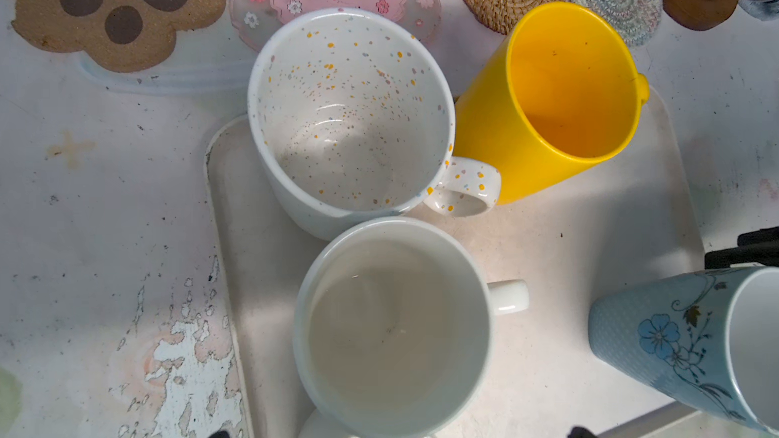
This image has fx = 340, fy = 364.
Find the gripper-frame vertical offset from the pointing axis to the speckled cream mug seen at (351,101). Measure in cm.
Up by 6.5 cm.

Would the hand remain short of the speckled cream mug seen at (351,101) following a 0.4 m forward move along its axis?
No.

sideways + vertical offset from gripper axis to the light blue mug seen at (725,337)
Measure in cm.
Right by 16.1 cm, then down by 2.7 cm.

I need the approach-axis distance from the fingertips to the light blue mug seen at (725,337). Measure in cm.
Roughly 6.5 cm.

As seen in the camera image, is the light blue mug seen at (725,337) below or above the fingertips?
Above.

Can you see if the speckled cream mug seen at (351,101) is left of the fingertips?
Yes.

